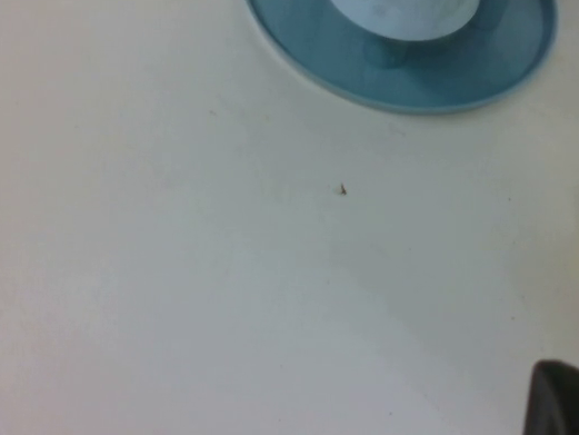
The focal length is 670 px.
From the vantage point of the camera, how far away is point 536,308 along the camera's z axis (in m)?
0.316

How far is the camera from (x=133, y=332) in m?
0.291

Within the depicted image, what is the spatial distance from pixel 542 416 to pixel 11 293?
0.804ft

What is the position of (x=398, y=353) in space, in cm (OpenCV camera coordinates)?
(4.9, 6.1, 29.9)

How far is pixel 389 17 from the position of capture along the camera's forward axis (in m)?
0.326

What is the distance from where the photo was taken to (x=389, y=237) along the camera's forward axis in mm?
326

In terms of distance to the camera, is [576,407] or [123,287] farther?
[123,287]

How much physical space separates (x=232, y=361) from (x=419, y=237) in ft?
0.357

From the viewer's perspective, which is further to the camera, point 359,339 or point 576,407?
point 359,339

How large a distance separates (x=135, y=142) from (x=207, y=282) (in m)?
0.082

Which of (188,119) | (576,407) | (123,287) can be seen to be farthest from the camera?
(188,119)

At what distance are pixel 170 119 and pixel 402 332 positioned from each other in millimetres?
156

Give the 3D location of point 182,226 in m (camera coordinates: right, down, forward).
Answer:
(-0.050, 0.004, 0.317)

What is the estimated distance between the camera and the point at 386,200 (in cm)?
33.5

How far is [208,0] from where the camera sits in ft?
1.259

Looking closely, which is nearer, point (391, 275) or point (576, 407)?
point (576, 407)

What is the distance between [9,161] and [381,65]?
0.651ft

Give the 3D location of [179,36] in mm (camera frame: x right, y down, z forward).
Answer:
(-59, -98, 369)

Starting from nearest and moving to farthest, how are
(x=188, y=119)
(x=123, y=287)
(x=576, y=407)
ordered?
(x=576, y=407)
(x=123, y=287)
(x=188, y=119)

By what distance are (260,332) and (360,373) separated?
0.155 feet

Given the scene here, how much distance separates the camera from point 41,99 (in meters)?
0.340

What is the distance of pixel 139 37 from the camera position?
0.366 m

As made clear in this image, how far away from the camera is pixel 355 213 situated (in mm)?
330
